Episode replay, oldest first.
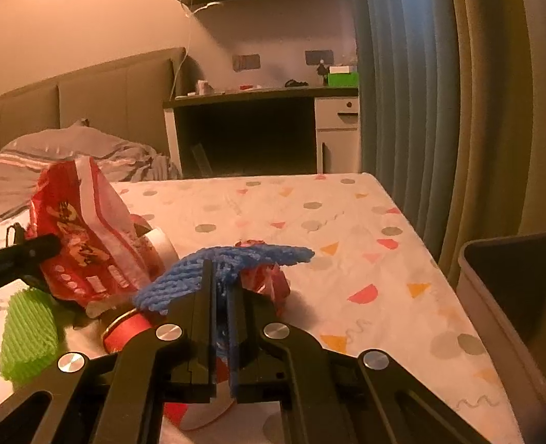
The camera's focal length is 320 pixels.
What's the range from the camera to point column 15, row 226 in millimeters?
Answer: about 253 mm
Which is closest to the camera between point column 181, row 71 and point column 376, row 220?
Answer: point column 376, row 220
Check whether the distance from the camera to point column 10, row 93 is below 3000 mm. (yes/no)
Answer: yes
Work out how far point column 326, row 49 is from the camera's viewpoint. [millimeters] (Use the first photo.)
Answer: about 1715 mm
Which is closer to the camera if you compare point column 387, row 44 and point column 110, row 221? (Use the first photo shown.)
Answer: point column 110, row 221
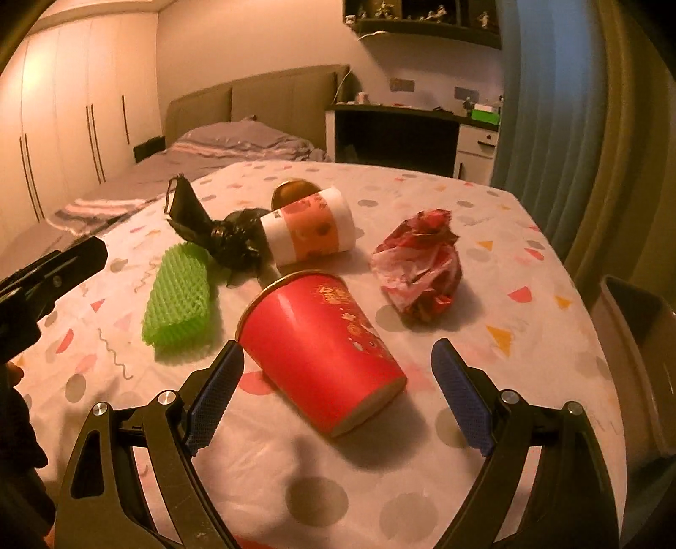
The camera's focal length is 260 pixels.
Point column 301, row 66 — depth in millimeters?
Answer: about 1470 mm
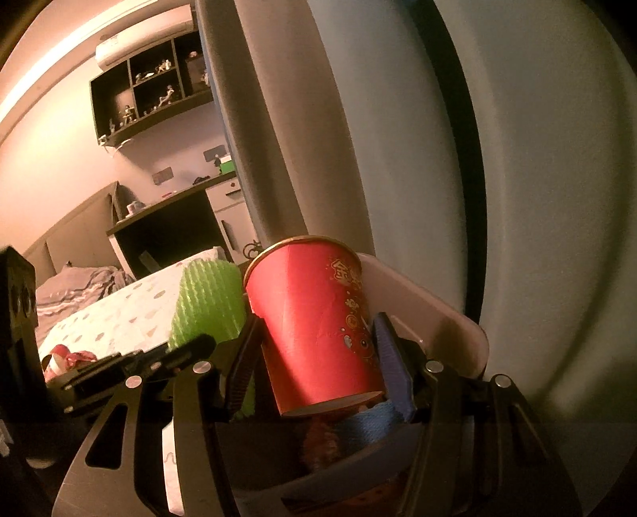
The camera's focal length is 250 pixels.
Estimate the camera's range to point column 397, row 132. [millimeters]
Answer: about 174 mm
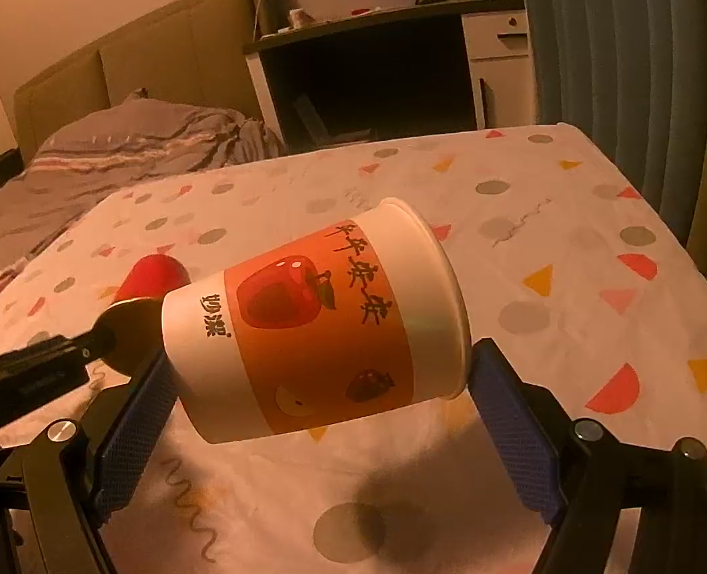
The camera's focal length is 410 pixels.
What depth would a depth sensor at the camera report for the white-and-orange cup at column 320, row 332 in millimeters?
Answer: about 98 mm
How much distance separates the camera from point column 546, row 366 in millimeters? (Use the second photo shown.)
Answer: about 149 mm
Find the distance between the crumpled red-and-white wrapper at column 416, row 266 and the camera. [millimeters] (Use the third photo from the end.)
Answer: about 195 mm
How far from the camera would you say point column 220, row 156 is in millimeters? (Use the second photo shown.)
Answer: about 1352 mm
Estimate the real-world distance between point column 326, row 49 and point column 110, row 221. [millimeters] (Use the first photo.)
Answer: about 1870 mm
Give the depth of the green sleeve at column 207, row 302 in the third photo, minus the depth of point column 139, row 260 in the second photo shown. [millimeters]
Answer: -118 mm
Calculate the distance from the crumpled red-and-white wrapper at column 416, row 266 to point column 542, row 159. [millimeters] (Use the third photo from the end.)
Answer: about 718 mm
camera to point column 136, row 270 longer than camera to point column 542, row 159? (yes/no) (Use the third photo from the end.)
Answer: no
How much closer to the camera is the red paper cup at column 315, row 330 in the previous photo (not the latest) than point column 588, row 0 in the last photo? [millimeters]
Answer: 427 mm
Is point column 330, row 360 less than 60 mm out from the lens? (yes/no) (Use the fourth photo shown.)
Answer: no
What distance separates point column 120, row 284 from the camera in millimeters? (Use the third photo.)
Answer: about 1115 mm
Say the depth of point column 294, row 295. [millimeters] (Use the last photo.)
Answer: about 100 mm
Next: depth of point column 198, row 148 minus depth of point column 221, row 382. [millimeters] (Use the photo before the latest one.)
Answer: about 1517 mm
